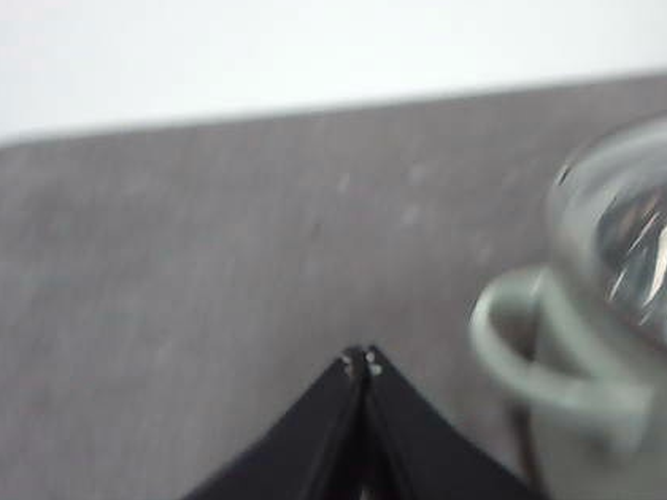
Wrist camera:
the surface at [313, 411] vs the surface at [148, 313] nearer camera ... the surface at [313, 411]
proximity winner the surface at [372, 19] vs the surface at [227, 250] ... the surface at [227, 250]
depth at the surface at [91, 194] ... 25.3 in
depth of the surface at [151, 403] ... 16.1 in
